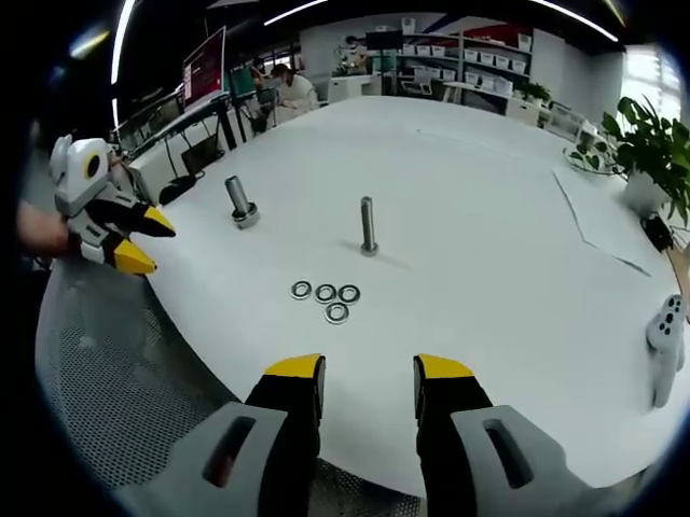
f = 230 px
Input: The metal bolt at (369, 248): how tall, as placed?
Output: 6.0 cm
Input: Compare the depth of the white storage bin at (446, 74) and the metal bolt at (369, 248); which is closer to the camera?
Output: the metal bolt
